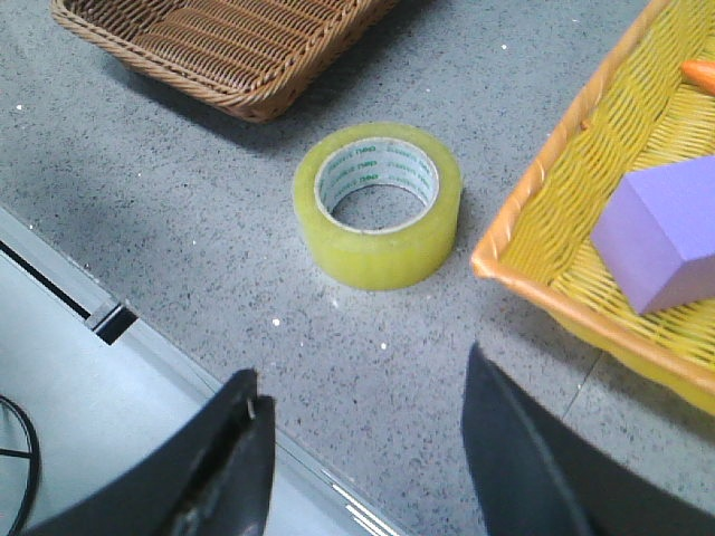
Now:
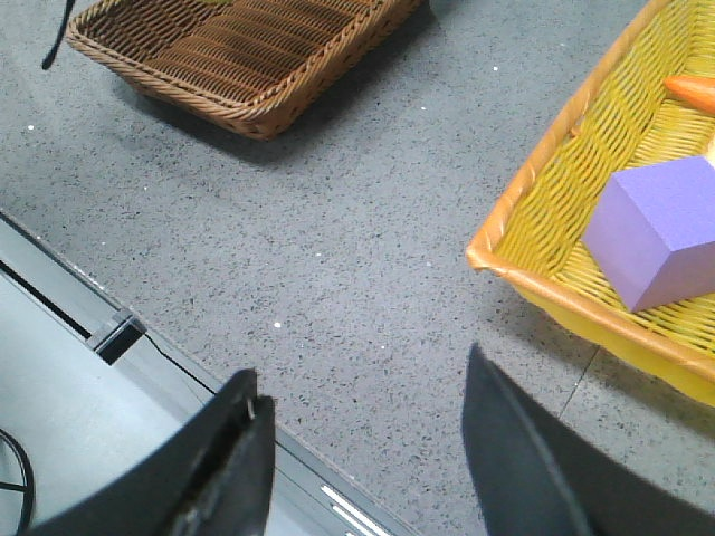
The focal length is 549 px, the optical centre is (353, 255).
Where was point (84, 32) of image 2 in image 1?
[71, 8]
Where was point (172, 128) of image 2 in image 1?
[166, 110]
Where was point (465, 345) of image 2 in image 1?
[467, 345]
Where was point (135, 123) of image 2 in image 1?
[127, 103]
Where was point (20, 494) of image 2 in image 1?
[26, 461]
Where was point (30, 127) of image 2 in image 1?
[19, 107]
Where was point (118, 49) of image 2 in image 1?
[108, 25]
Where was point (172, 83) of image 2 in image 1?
[164, 66]
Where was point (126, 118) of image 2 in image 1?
[118, 98]
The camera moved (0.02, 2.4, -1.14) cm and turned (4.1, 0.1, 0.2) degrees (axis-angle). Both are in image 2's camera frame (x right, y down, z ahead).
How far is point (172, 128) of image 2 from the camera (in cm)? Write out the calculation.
Match in image 1: (166, 110)
Lens distortion: small
With the camera's turn undone = (166, 110) rotated by (-4.1, -0.1, -0.2) degrees = (168, 152)
Disparity in y = 152 - 128 = 24 px
Pixels from centre = 152 - 255 = -103 px
Depth = (focal length * move down - pixels from centre * move ahead) / disparity = (549 * 2.4 - (-103) * (-1.14)) / 24 = (1317.6 - 117.42) / 24 = 1200.18 / 24 = 50.0 cm
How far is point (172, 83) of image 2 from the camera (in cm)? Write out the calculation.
Match in image 1: (164, 66)
Lens distortion: small
With the camera's turn undone = (164, 66) rotated by (-4.1, -0.1, -0.2) degrees = (166, 110)
Disparity in y = 110 - 83 = 27 px
Pixels from centre = 110 - 255 = -145 px
Depth = (focal length * move down - pixels from centre * move ahead) / disparity = (549 * 2.4 - (-145) * (-1.14)) / 27 = (1317.6 - 165.3) / 27 = 1152.3 / 27 = 42.7 cm
